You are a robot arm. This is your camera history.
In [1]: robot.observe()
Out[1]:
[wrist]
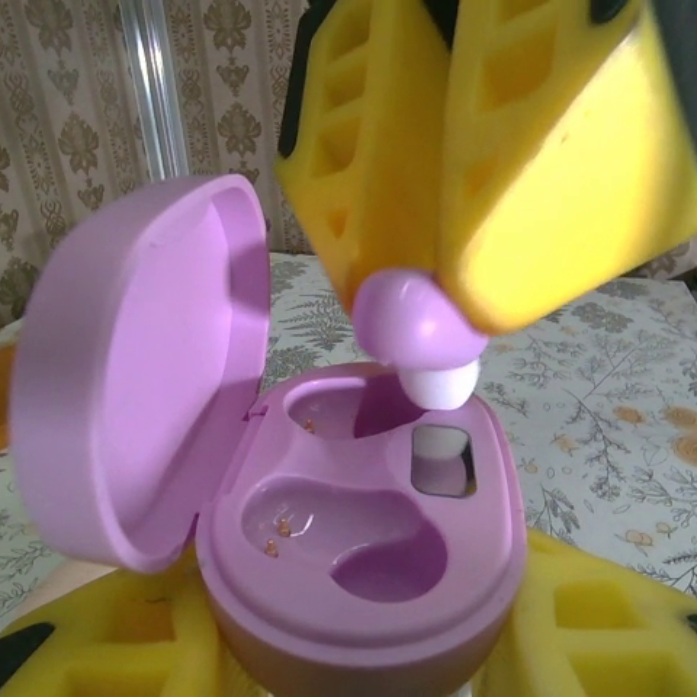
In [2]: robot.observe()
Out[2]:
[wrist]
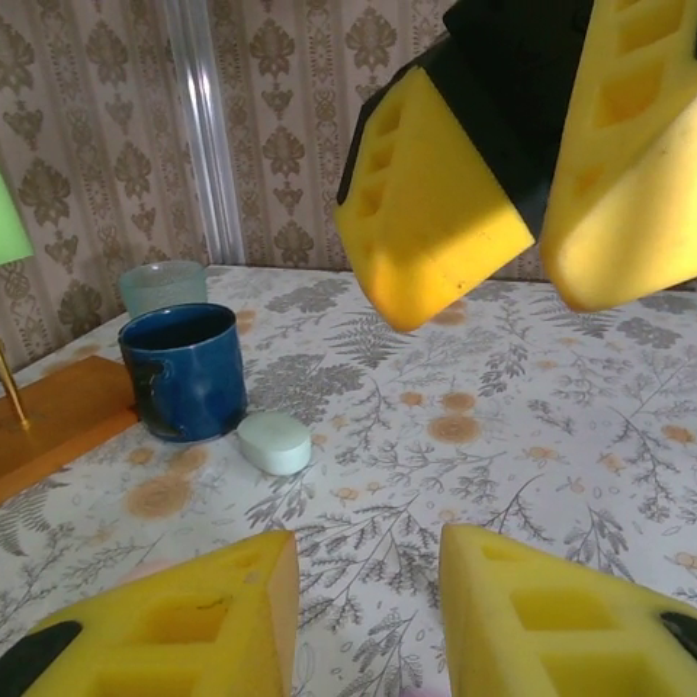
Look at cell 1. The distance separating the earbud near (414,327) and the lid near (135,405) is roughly 35 millimetres.
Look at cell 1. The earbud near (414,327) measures 11 millimetres across.
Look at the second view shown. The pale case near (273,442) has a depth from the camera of 393 millimetres.
